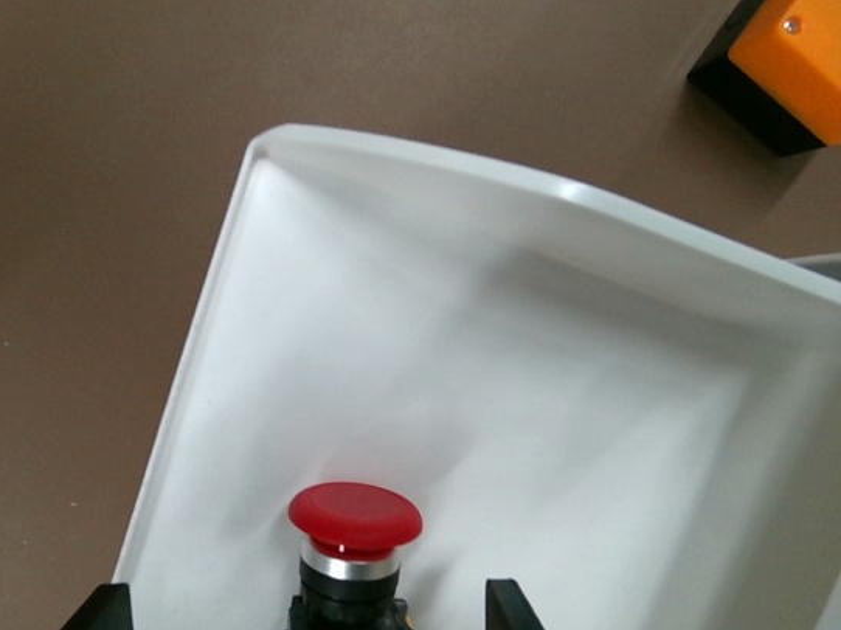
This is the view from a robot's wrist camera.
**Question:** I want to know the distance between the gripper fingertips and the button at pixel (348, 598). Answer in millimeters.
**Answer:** 11 mm

